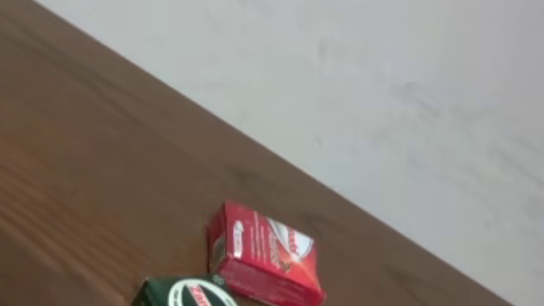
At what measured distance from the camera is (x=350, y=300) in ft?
1.552

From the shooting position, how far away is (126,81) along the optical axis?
1.897 ft

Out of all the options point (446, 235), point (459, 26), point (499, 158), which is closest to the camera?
point (459, 26)

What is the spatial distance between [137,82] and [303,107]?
194mm

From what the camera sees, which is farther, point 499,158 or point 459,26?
point 499,158

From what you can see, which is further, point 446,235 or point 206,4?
point 446,235

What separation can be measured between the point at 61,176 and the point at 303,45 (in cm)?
31.6

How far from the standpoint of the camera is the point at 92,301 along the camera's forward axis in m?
0.307

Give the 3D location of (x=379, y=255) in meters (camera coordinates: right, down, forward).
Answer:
(0.112, 0.110, 0.576)

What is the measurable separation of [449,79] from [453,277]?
0.762ft

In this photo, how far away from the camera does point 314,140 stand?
63.2 cm

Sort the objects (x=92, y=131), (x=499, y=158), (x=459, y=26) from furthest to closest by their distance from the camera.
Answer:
(x=499, y=158) → (x=459, y=26) → (x=92, y=131)

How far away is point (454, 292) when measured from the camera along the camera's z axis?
1.997 ft

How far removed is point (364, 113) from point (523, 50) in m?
0.167

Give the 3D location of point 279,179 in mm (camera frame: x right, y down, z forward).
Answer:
(6, 30, 593)

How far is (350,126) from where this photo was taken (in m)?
0.619

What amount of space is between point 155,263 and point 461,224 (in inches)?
16.19

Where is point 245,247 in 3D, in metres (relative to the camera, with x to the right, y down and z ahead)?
(-0.020, 0.068, 0.380)

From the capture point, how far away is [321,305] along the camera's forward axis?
0.440m

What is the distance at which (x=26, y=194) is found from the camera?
1.141ft

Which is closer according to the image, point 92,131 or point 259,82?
point 92,131

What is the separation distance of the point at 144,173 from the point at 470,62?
1.175 feet

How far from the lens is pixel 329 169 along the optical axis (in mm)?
642
